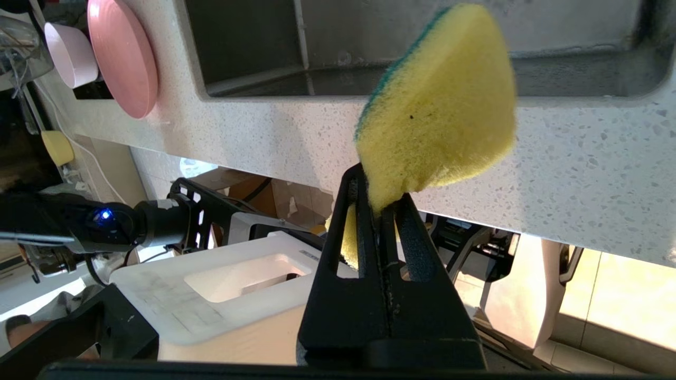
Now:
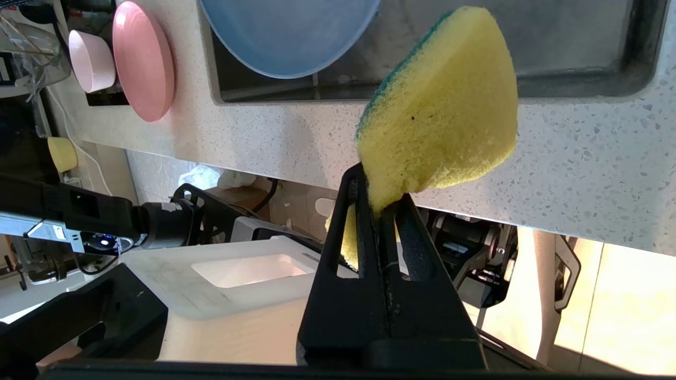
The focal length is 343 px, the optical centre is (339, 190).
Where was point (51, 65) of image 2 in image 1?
[33, 58]
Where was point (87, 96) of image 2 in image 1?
[73, 90]
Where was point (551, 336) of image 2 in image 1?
[555, 307]
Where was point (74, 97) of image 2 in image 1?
[62, 89]
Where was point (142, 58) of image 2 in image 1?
[121, 52]
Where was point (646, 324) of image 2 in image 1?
[651, 291]
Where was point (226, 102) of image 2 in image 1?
[211, 96]
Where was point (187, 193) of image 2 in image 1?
[183, 188]
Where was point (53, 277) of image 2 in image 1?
[63, 270]
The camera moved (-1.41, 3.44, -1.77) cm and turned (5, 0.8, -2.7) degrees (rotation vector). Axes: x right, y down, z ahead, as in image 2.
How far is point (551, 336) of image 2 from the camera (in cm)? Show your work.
In image 1: (555, 307)
Lens distortion: small
Corrected for the turn = (555, 307) rotated by (-5, -0.8, 2.7) degrees = (549, 351)
Disparity in y = 351 - 336 = 15 px
Pixels from centre = 351 - 190 = 161 px
Depth = (focal length × move down - pixels from centre × move ahead) / disparity = (343 × 3.44 - 161 × (-1.77)) / 15 = (1179.92 - (-284.97)) / 15 = 1464.89 / 15 = 97.7 cm
